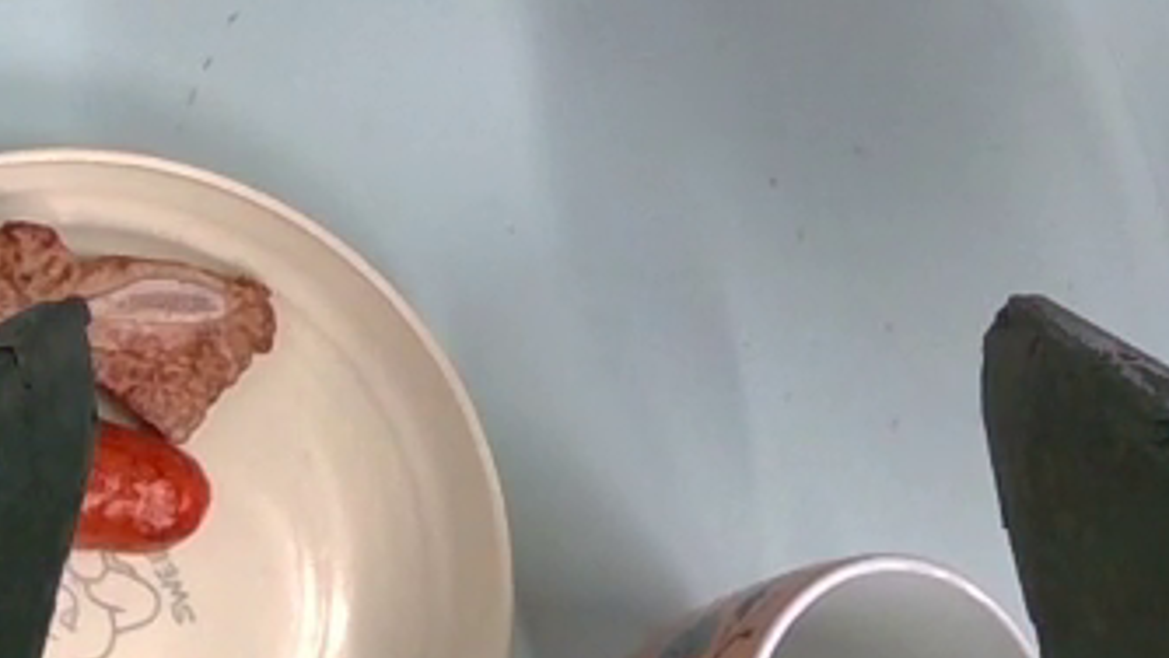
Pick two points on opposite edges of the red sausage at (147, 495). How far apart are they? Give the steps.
Physical size ≈ 2.5 cm
Edges: (135, 552), (159, 439)
Apparent size = √((159 - 135)² + (552 - 439)²) = 116 px
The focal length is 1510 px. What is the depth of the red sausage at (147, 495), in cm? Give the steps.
Distance from the camera = focal length · physical size / apparent size = 1510 · 2.5 / 116 = 32.5 cm
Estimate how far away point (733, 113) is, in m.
0.46
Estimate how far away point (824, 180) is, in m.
0.47
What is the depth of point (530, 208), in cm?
42.4
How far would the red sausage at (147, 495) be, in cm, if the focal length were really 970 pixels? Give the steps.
Distance from the camera = focal length · physical size / apparent size = 970 · 2.5 / 116 = 20.9 cm
